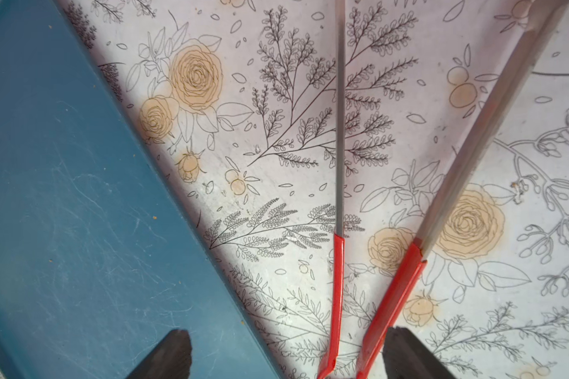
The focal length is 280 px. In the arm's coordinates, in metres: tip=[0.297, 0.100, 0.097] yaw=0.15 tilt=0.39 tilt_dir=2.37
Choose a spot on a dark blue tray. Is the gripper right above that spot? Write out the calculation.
Dark blue tray: at (83, 277)
Going straight down, the gripper lands at: (319, 252)
Offset right in the picture ≈ -0.197 m
Offset up in the picture ≈ -0.039 m
Picture right, in the arm's axes = (cos(yaw), sin(yaw)) = (cos(0.15), sin(0.15)) = (0.989, 0.149)
Picture up, in the arm's axes = (-sin(yaw), cos(yaw)) = (-0.149, 0.989)
Move = offset right × picture right + offset up × picture up = -0.197 × (0.989, 0.149) + (-0.039) × (-0.149, 0.989) = (-0.189, -0.068) m
Target = tip + move = (0.297, 0.100) + (-0.189, -0.068) = (0.108, 0.032) m
Distance to move = √((-0.189)² + (-0.068)²) = 0.201 m
Lined up (within 0.02 m)? 0.201 ≥ 0.02, so no
